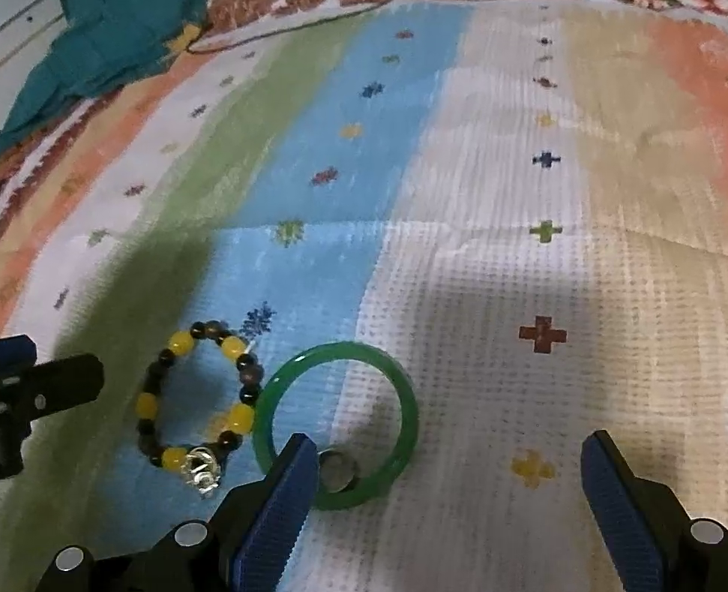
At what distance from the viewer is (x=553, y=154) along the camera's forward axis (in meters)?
0.253

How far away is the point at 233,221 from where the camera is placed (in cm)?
29.5

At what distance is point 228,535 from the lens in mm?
78

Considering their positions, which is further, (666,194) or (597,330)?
(666,194)

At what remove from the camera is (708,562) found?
2.01 inches

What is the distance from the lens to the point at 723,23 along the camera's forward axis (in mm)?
360

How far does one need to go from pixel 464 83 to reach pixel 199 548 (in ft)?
1.167

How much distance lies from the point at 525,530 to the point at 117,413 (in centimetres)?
21.2

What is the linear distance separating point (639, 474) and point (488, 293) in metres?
0.104

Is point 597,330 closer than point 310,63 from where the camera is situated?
Yes

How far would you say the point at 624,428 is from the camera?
151 mm

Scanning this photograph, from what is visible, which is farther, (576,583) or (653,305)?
(653,305)

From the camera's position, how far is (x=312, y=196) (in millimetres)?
289

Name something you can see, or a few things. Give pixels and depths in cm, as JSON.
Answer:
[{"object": "striped bedcloth", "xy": [682, 214], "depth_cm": 20.3}, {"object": "silver charm", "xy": [201, 468], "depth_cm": 19.1}]

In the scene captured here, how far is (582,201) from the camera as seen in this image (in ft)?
0.728

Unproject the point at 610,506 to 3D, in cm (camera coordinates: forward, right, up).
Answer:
(8.3, 5.3, -4.7)

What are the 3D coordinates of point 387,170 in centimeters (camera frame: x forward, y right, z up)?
(28.4, 1.3, 7.9)

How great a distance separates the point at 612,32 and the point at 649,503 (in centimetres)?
47.2
